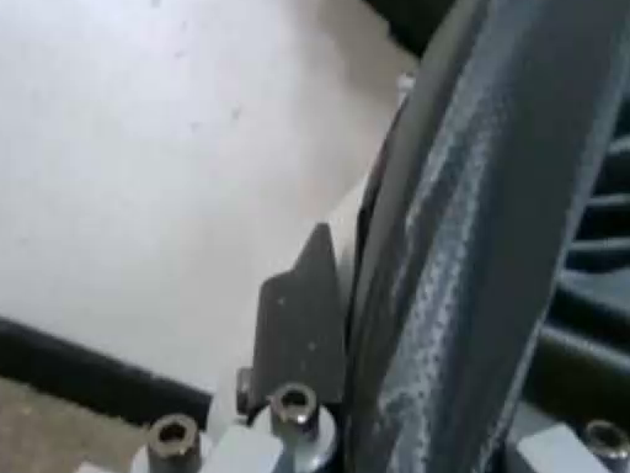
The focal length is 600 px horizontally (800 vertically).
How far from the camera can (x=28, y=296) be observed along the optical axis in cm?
53.7

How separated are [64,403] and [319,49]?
36.9cm

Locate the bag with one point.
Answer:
(469, 195)

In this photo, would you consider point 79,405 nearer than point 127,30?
No

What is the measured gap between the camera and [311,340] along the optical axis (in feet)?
0.382

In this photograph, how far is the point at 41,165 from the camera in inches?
18.45

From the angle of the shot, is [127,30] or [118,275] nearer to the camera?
[127,30]

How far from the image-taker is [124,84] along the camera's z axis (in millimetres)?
440

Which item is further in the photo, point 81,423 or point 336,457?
point 81,423

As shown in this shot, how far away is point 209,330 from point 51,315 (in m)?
0.146

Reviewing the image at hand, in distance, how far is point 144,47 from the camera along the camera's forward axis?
1.399ft

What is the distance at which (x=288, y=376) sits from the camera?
0.111 meters

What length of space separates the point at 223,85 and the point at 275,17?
55 mm

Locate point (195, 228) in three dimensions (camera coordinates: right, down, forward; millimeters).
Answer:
(-101, -5, 511)

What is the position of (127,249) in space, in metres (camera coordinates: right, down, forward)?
(-0.161, 0.009, 0.517)

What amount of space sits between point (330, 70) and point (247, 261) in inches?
6.10

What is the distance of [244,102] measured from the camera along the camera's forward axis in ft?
1.498

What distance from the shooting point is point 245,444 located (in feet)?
0.303
